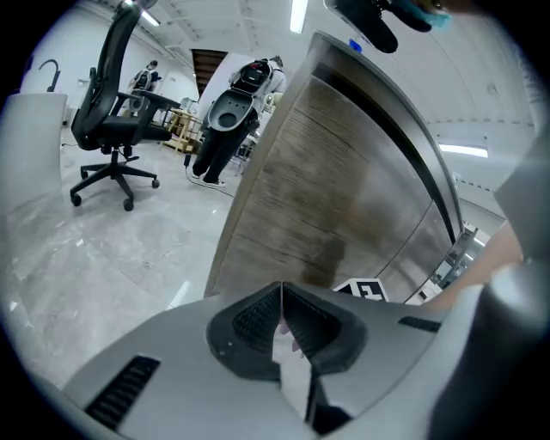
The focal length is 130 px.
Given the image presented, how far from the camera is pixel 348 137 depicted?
155mm

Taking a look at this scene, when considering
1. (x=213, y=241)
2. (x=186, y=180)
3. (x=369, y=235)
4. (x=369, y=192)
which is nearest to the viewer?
(x=369, y=192)

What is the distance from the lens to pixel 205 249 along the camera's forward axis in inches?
24.22

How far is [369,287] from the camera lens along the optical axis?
165 millimetres

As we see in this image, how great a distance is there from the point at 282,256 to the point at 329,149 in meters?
0.192

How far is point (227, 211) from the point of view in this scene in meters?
1.054

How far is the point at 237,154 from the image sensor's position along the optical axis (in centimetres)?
248.4

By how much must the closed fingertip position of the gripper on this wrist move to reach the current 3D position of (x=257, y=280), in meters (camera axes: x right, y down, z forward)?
(-0.049, 0.078, 0.150)

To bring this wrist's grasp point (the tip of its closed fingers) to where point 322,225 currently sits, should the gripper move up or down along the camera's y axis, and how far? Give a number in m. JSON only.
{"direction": "up", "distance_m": 0.042}

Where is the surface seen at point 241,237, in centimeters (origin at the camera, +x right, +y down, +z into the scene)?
(-6.0, 3.2, 21.5)

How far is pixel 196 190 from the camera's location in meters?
1.098

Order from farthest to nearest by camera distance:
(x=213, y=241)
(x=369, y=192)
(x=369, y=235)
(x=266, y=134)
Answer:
(x=213, y=241) → (x=369, y=235) → (x=369, y=192) → (x=266, y=134)

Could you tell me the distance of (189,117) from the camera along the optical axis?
155.6 centimetres

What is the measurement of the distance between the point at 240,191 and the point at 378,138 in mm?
231

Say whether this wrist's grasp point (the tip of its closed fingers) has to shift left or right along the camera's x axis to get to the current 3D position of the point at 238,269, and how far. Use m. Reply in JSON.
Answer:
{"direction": "left", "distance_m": 0.084}

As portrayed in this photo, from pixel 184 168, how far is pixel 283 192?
1.847m

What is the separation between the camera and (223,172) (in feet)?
7.026

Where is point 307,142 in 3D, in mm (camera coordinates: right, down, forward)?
(41, -104, 159)

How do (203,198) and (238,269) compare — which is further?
(203,198)

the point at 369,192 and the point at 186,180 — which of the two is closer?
the point at 369,192

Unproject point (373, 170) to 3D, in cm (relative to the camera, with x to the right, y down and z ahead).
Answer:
(15.6, -7.8, 17.4)

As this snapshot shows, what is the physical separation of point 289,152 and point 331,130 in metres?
0.068

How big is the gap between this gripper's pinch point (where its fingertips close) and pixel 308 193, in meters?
0.127

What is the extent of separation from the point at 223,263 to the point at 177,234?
0.546 metres

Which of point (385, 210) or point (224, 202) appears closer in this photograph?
point (385, 210)

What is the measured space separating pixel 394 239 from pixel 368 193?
150 mm

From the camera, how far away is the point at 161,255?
0.448 metres
